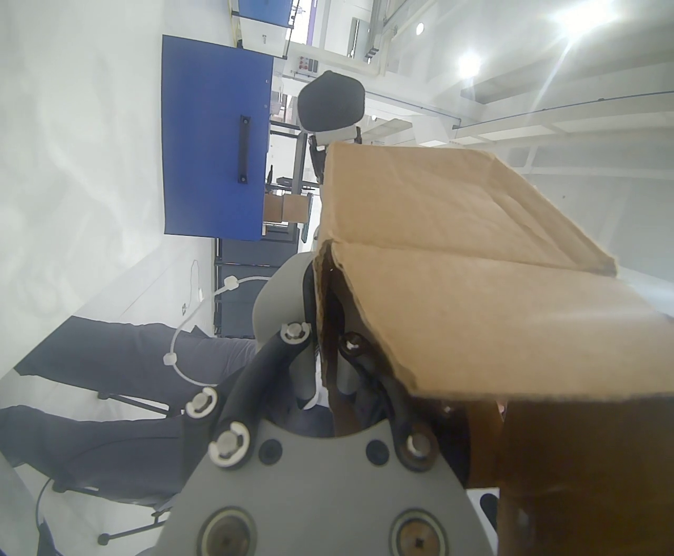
> depth check: the spot at x=524, y=48 vs the spot at x=529, y=470, which is farther
Checking the spot at x=524, y=48 against the spot at x=529, y=470, the farther from the camera turns out to be the spot at x=524, y=48.
> Need the closer of the spot at x=246, y=249 and the spot at x=509, y=430 to the camera.
Of the spot at x=246, y=249 and the spot at x=509, y=430, the shallower in depth is the spot at x=509, y=430.
> Nearer to camera: the spot at x=457, y=69, or the spot at x=563, y=105?
From the camera's viewpoint, the closer of the spot at x=457, y=69 and the spot at x=563, y=105 is the spot at x=563, y=105.
> Camera distance of the spot at x=392, y=442? Round it.
Relative to the camera, the spot at x=392, y=442 sits at a depth of 6 cm.
> Report the point-to-point distance between the spot at x=457, y=69 and the spot at x=524, y=48. Round it.
The distance of the spot at x=457, y=69 from the spot at x=524, y=48 is about 124 cm.
